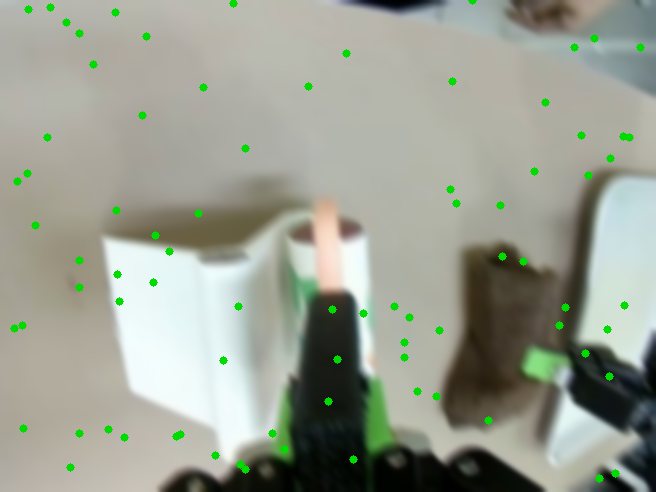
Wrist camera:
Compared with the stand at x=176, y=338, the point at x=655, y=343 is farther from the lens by 7.5 centimetres.
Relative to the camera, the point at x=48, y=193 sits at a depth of 22.6 centimetres.
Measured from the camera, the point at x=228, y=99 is 26.0 centimetres away.
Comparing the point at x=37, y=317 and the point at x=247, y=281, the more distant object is the point at x=37, y=317.
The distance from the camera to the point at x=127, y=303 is 24.7 centimetres.
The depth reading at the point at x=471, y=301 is 37.6 centimetres.
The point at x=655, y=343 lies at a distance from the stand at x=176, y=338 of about 36.0 centimetres.
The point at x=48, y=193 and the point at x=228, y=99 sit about 11.8 centimetres from each other.
